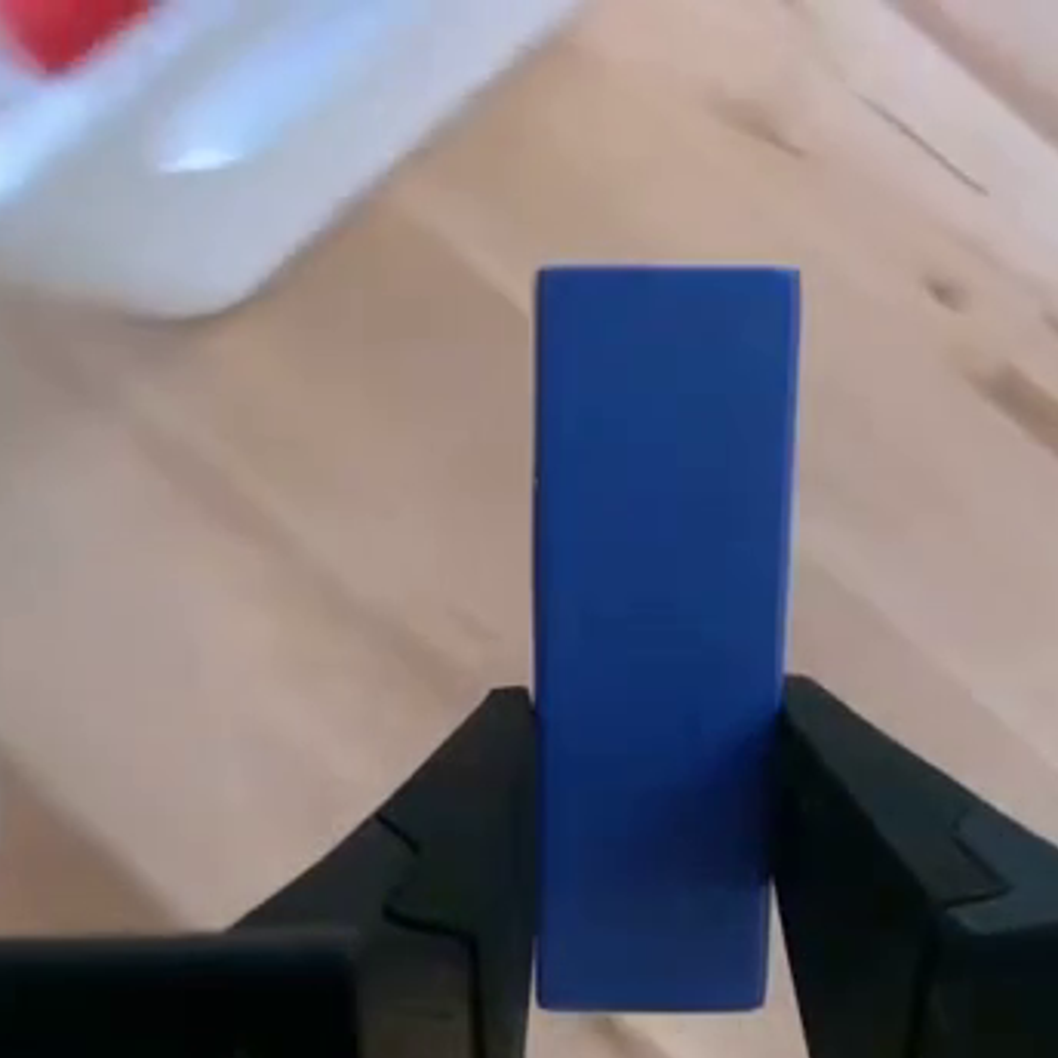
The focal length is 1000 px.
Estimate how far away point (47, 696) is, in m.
0.20
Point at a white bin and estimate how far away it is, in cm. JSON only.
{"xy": [121, 182], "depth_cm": 13.1}
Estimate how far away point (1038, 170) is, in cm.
18.7
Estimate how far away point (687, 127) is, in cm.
19.1
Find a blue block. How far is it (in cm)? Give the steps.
Pixel: (662, 339)
Edge pixels: (667, 269), (667, 1010)
Apparent span = 1010 - 269 = 741 px
Physical span ≈ 7.3 cm
Distance from the camera = focal length × physical span / apparent span = 1000 × 7.3 / 741 = 9.9 cm
